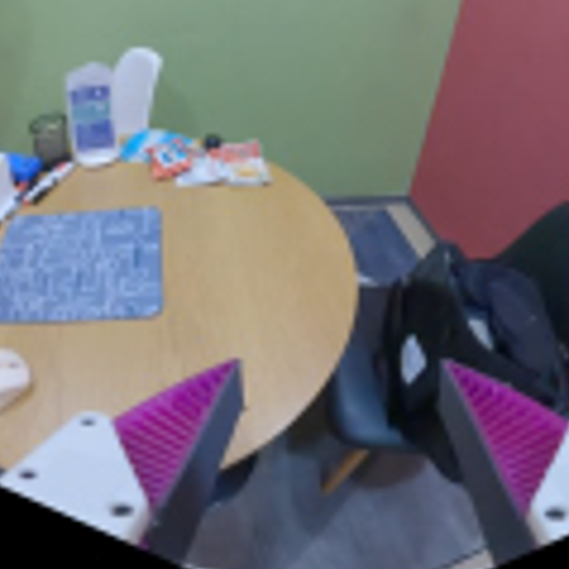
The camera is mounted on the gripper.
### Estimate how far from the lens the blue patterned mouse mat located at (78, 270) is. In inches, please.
23.1 in

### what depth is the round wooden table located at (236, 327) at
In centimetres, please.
55.6 cm

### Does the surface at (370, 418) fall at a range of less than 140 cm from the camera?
yes

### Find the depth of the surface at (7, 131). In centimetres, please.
138.0 cm

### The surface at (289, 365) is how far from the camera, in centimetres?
52.0 cm

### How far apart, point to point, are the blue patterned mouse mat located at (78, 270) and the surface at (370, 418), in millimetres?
582 mm

